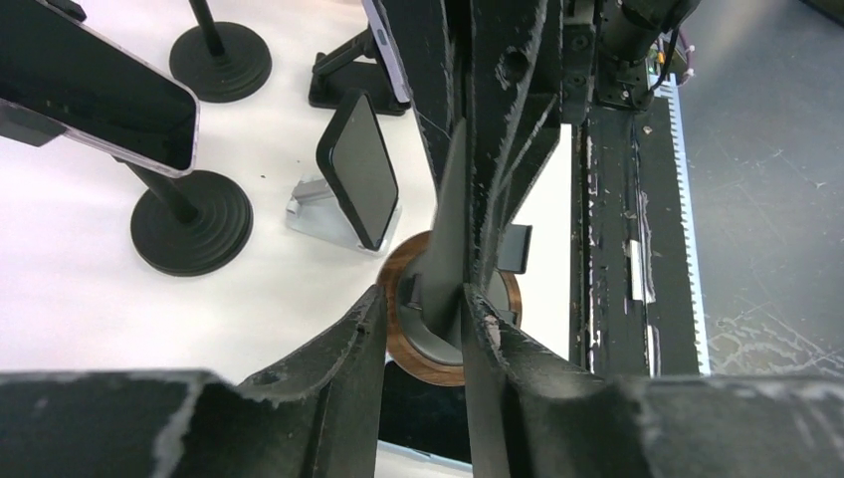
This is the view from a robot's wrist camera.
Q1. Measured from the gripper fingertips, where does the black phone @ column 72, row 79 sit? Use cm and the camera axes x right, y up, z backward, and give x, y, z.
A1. (-21.2, 11.5, -10.6)

